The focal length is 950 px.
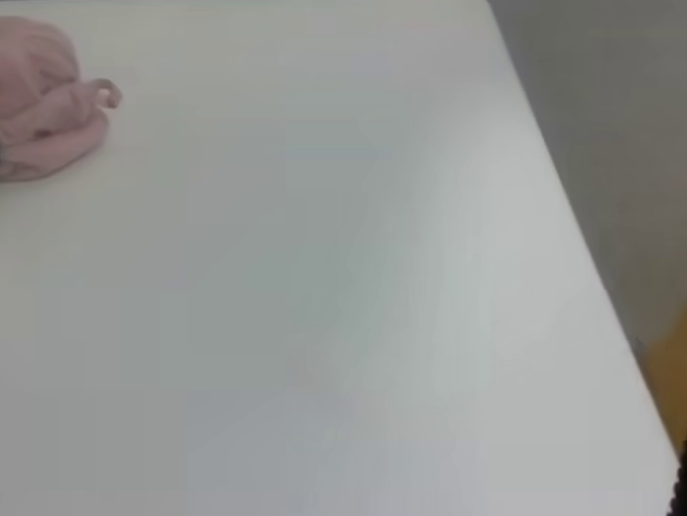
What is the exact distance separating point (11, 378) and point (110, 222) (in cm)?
11.5

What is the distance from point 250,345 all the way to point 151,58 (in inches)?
9.99

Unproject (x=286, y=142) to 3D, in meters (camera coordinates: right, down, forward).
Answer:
(-0.036, -0.074, 0.609)

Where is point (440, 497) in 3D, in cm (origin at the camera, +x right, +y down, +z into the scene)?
(4.5, 11.2, 45.3)

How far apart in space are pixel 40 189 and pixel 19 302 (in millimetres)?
87

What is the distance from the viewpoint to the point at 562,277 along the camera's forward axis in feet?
1.798

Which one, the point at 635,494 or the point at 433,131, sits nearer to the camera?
the point at 635,494

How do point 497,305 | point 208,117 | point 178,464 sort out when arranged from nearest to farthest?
1. point 178,464
2. point 497,305
3. point 208,117

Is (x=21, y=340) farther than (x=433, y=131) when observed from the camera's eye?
No

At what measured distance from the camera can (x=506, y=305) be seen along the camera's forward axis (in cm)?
53.2

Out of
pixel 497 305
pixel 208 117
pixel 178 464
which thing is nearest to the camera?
pixel 178 464

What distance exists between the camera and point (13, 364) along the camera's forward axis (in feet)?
1.593

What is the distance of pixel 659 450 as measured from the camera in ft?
1.558

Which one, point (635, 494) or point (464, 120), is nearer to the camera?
point (635, 494)

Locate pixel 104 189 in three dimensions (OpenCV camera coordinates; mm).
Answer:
(-144, -41, 572)

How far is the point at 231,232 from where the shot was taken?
556 millimetres

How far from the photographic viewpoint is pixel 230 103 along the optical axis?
2.070ft

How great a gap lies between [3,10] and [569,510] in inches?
20.11

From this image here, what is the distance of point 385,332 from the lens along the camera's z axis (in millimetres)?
515

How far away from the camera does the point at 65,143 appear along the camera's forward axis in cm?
56.7

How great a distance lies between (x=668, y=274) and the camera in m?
1.102

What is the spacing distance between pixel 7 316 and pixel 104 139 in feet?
0.476

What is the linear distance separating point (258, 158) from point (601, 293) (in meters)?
0.220
